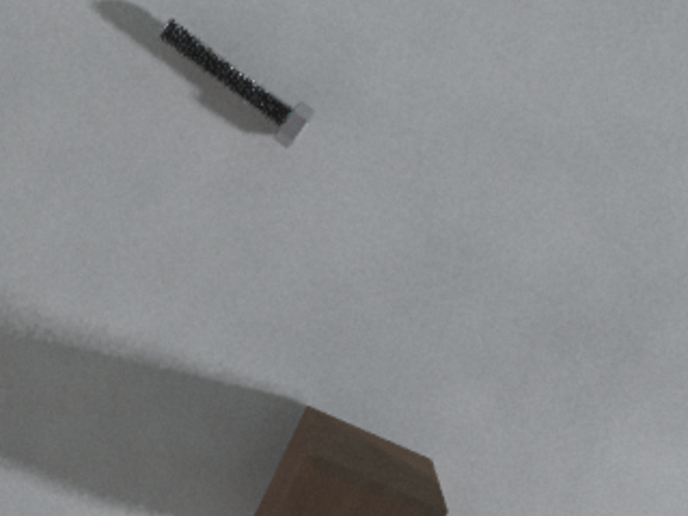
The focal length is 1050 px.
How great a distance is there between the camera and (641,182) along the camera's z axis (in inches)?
6.57

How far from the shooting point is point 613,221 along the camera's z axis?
16.8cm

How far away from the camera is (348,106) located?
16.3 cm

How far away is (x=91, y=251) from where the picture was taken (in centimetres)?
16.6

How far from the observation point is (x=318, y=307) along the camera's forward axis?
16.9 centimetres

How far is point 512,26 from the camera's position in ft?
0.53

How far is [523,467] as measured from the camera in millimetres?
176

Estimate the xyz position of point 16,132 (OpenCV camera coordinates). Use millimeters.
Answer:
(-51, -20, 161)

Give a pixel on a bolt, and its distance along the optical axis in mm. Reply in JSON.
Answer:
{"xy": [238, 83], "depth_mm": 157}

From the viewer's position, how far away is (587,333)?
172 mm
